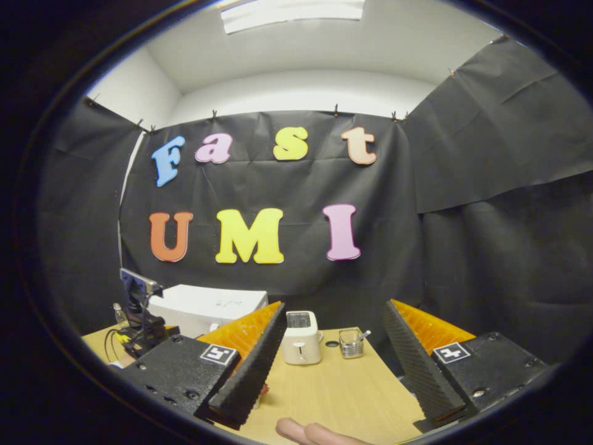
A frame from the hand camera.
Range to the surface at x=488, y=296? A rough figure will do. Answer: Looks like 41 centimeters.
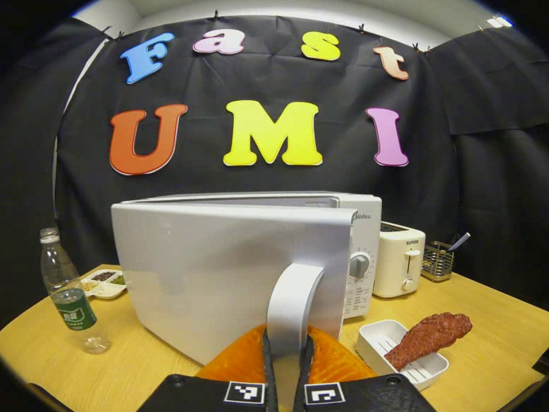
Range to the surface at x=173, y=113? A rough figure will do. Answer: Looks like 69 centimeters.
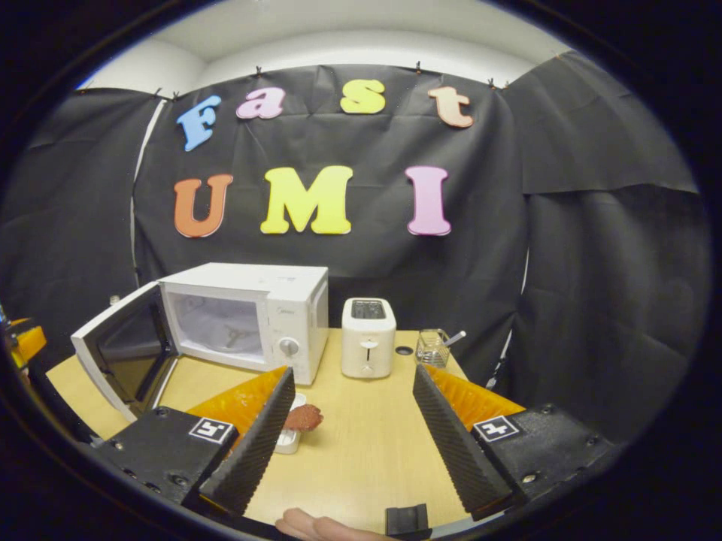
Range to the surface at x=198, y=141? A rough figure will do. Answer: Looks like 78 centimeters.
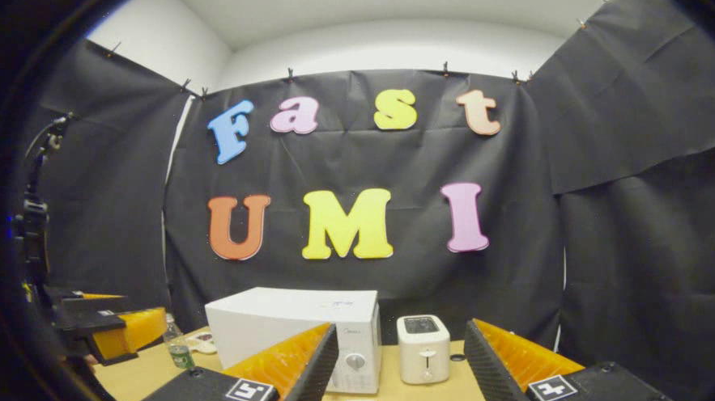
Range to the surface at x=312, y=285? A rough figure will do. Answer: Looks like 99 centimeters.
